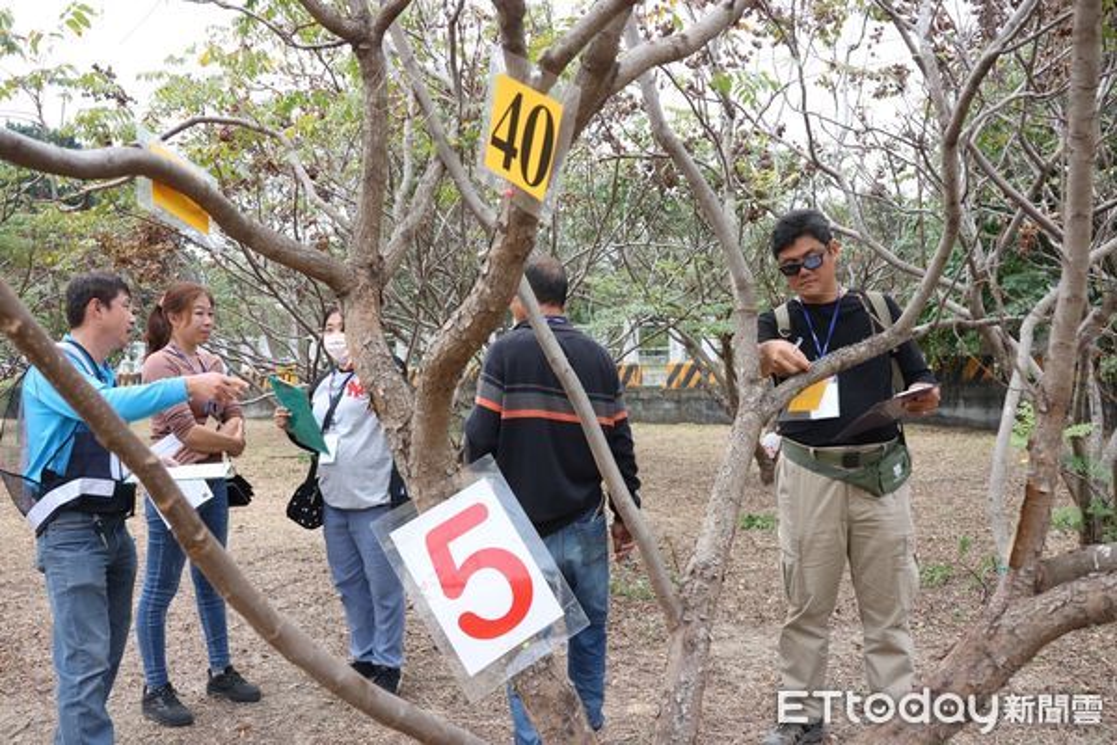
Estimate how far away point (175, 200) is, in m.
1.635
